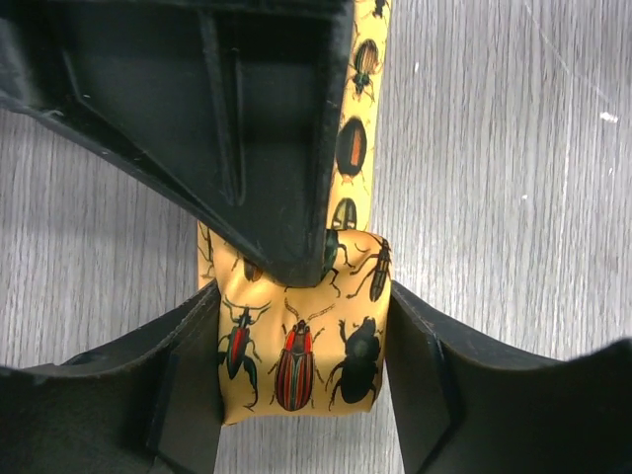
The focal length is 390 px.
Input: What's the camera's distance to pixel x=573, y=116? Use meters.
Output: 0.168 meters
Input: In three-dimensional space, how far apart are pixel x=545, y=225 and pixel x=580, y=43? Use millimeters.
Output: 82 millimeters
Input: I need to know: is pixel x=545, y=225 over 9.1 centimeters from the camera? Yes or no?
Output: yes
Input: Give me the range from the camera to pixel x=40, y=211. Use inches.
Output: 5.8 inches
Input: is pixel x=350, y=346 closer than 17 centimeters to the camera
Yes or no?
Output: yes
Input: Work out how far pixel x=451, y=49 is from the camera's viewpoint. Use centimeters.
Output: 16.4 centimeters
